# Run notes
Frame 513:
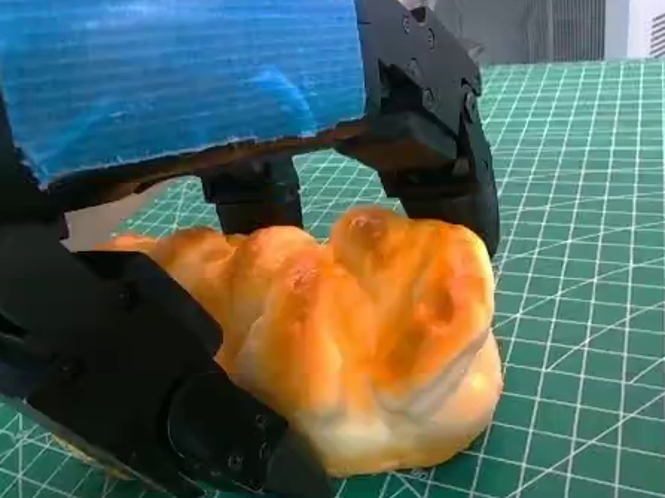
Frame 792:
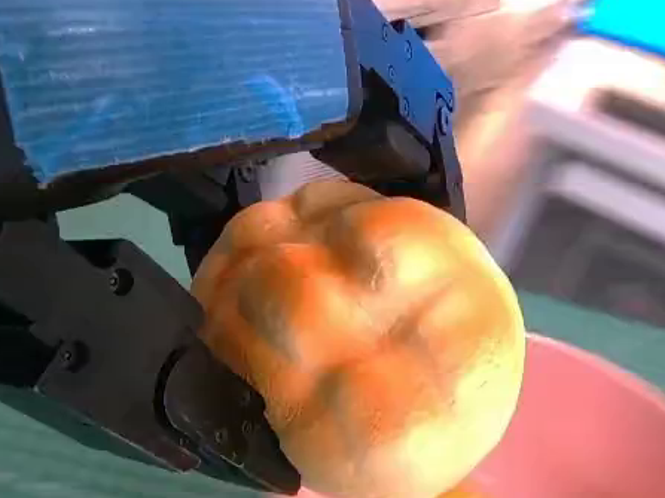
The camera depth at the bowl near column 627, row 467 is 25cm.
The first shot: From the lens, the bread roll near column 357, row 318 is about 13cm away.
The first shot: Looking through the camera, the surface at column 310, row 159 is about 29cm away.
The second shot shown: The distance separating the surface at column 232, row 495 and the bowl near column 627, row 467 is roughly 17cm.
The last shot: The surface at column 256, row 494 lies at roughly 26cm from the camera.
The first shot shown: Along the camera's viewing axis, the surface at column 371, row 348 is 13cm out.
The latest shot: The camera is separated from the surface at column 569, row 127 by 91cm.
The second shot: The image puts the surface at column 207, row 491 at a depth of 26cm.
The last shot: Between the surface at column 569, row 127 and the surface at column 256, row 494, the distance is 83cm.
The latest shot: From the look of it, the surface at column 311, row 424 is 11cm from the camera.
